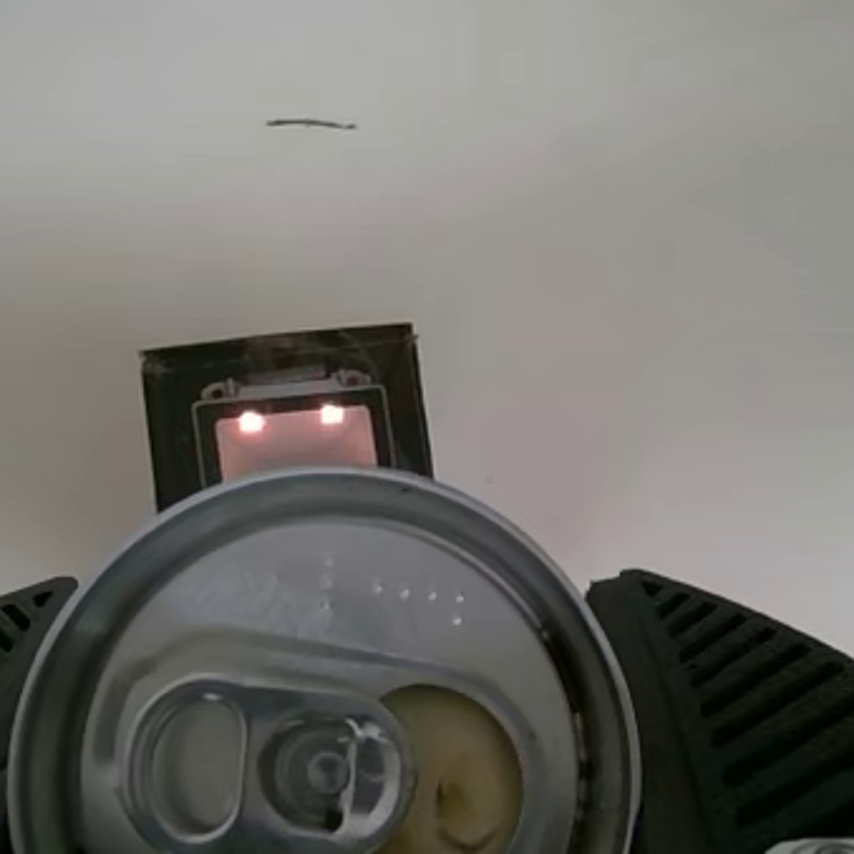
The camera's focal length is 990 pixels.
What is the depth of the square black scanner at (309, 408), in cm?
25.0
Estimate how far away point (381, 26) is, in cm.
26.1
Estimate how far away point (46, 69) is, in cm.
25.1
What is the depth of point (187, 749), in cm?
8.9
